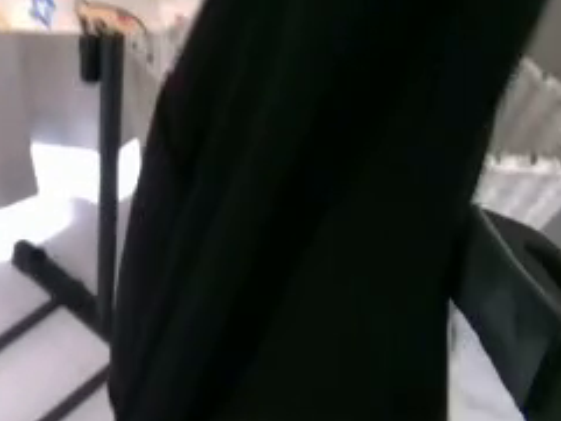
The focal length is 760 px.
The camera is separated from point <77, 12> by 56 centimetres.
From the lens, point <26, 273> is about 111 centimetres away.
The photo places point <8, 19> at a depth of 57 centimetres.
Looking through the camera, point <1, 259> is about 111 centimetres away.
